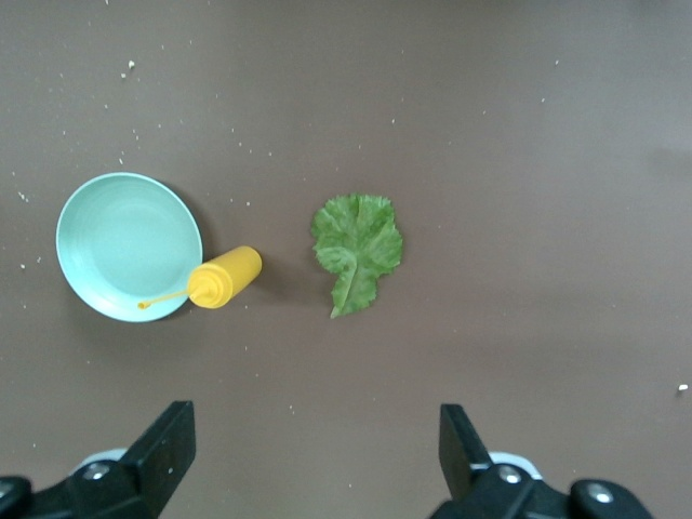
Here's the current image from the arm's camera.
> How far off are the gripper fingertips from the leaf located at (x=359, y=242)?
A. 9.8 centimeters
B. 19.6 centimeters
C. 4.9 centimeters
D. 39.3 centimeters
D
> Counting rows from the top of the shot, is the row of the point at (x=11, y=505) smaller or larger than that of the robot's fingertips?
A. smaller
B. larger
B
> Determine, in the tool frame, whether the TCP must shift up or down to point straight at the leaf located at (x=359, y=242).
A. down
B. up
B
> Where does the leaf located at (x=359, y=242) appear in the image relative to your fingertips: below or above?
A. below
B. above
B
